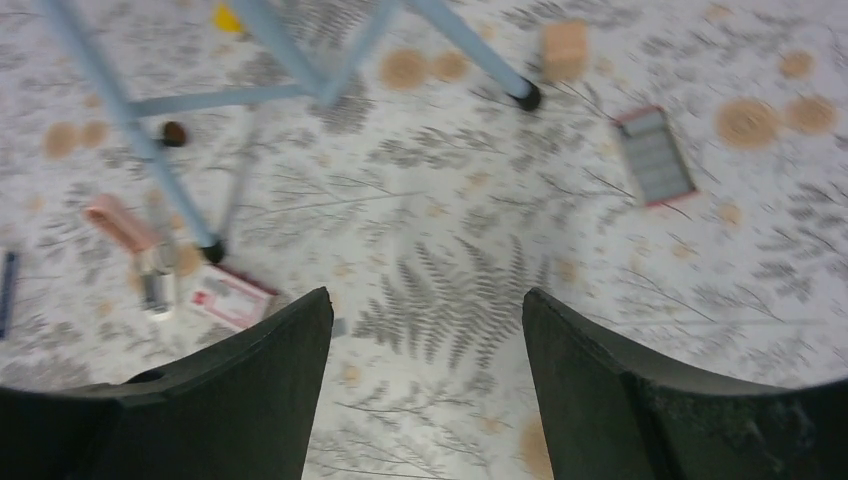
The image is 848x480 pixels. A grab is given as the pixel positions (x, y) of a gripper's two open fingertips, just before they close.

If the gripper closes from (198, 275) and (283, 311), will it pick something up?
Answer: Yes

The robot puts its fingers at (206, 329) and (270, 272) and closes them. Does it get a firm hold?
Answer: Yes

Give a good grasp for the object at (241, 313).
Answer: [[221, 332], [251, 267]]

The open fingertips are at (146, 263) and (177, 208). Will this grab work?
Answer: No

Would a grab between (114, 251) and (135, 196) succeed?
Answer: Yes

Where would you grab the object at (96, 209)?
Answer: [[117, 254], [144, 199]]

